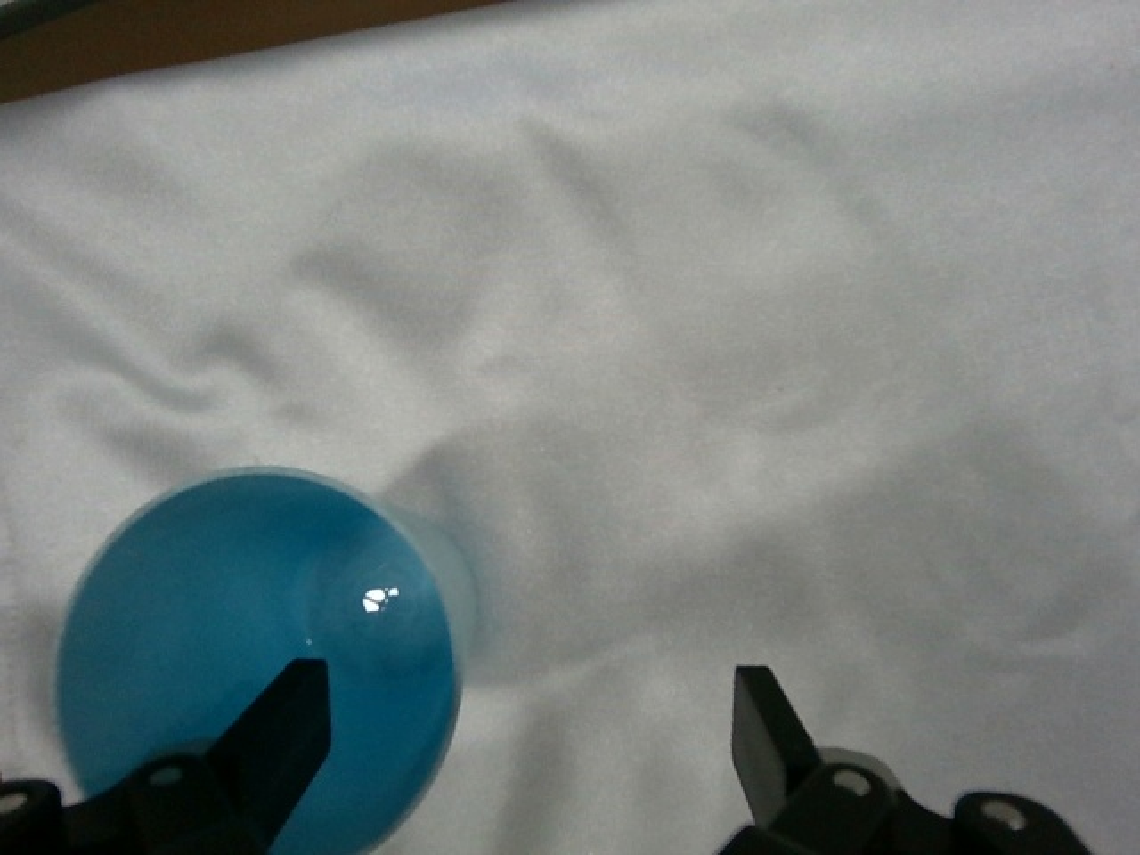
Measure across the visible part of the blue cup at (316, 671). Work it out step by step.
Real size ≈ 9.2 cm
Edge pixels: (75, 593), (455, 716)
Size in the image = √((455 − 75)² + (716 − 593)²) = 399 px
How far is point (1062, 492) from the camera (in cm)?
20.9
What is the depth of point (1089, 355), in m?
0.213
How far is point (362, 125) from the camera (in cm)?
21.9
